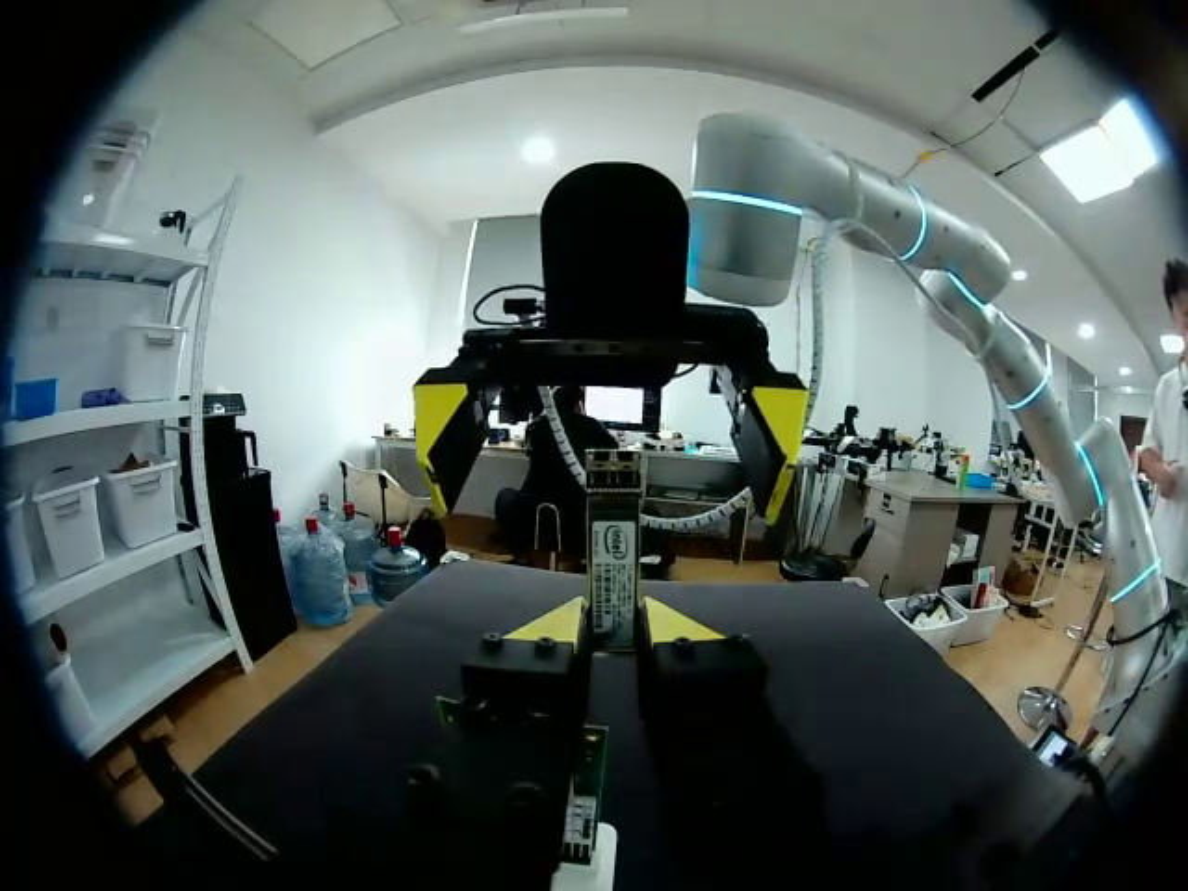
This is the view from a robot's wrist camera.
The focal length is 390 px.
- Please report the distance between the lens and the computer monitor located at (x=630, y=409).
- 277.7 centimeters
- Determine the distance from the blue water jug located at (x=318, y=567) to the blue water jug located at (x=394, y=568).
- 39.7 centimeters
